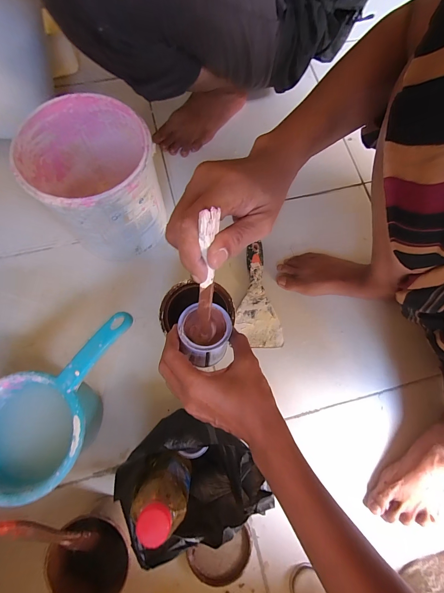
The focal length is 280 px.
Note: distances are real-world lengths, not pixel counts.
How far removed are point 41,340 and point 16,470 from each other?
0.200m

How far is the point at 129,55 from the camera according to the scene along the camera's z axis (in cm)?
30.2

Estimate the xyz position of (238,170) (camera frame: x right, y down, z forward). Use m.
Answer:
(0.011, -0.083, 0.181)

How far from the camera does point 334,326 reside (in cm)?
50.5

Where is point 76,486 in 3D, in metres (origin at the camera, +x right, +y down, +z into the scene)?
(-0.223, 0.292, 0.423)

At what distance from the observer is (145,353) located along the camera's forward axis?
47.9 cm

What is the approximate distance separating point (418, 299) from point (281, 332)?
0.219 meters

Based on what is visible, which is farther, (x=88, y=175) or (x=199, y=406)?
(x=88, y=175)

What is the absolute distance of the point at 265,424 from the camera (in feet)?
0.797

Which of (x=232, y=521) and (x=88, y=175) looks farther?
(x=88, y=175)

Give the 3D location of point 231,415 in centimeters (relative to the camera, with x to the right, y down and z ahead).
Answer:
(0.8, 10.7, 25.0)

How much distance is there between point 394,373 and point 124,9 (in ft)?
2.038

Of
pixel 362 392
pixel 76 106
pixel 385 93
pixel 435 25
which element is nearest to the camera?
pixel 435 25

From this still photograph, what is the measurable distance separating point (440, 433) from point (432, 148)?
0.430 metres

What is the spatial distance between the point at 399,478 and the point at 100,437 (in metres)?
0.464

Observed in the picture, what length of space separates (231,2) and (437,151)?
33.9 cm

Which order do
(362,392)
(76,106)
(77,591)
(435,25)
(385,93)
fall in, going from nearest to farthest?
(435,25), (385,93), (77,591), (76,106), (362,392)

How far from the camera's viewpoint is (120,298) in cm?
50.9

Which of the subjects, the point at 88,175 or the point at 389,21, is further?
the point at 88,175

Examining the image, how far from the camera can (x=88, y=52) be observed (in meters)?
0.308

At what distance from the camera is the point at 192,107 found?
57.9cm

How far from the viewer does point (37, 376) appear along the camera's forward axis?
13.70 inches
